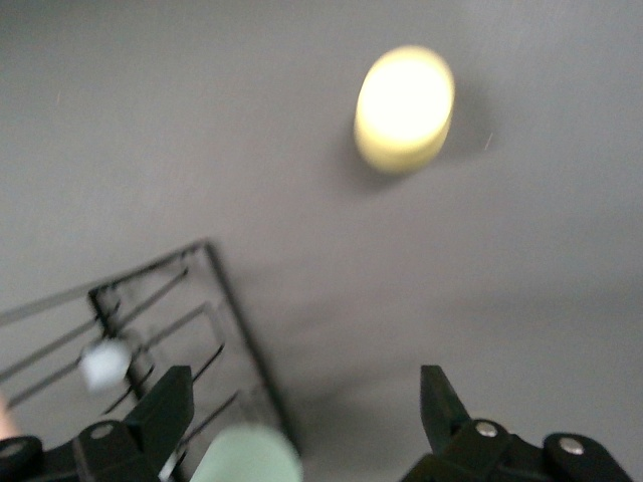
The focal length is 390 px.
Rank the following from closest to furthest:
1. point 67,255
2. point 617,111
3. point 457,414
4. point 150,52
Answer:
point 457,414 < point 617,111 < point 150,52 < point 67,255

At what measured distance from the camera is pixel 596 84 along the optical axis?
0.970ft

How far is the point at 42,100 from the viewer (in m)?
0.36

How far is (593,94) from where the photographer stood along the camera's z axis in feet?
0.97

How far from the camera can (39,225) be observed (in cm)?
37.5

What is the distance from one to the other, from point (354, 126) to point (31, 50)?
1.002 feet

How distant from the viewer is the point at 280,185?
33.8 cm

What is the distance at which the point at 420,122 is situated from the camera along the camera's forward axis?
0.766 ft

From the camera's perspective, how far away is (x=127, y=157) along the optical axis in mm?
354

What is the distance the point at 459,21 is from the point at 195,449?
0.45 metres

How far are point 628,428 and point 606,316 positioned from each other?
99 mm

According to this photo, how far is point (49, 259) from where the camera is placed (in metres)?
0.38

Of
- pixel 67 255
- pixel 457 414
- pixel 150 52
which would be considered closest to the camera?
pixel 457 414

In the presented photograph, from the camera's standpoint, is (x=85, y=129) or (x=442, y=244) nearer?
(x=442, y=244)

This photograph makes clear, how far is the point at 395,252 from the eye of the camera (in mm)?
332

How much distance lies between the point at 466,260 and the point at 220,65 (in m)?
0.27

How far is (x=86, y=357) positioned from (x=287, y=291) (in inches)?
6.67

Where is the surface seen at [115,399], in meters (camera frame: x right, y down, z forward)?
(-0.209, 0.157, 0.386)

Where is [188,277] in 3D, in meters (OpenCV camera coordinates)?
(-0.126, 0.033, 0.360)

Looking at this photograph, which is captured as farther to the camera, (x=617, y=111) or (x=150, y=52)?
(x=150, y=52)

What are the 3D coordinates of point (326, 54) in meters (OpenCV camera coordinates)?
(0.002, -0.155, 0.319)

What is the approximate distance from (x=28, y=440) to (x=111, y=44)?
351 mm

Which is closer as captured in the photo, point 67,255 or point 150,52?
point 150,52
